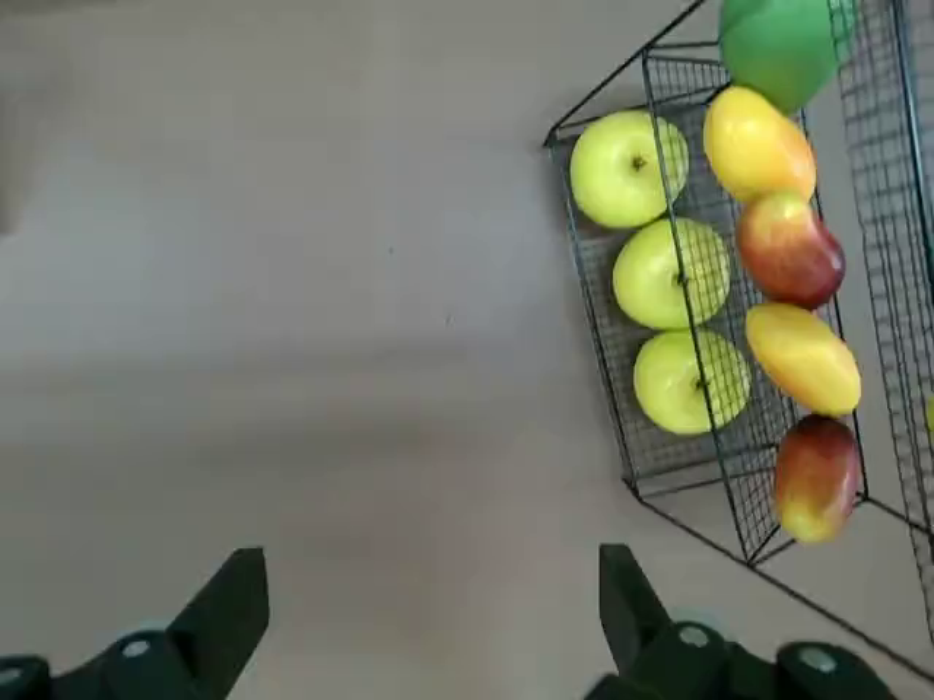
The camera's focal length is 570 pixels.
[INFO] the green apple located at (650, 285) lateral side vs the fingertips: Right
[INFO] the green apple located at (650, 285) approach depth from the fingertips: 0.39 m
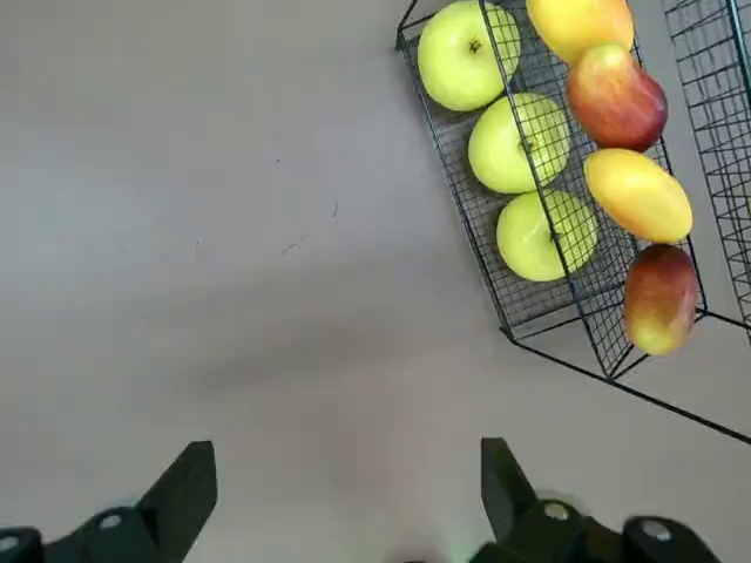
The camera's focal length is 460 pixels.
[INFO] the green apple located at (499, 161) lateral side vs the fingertips: Right
[INFO] the green apple located at (499, 161) approach depth from the fingertips: 0.36 m
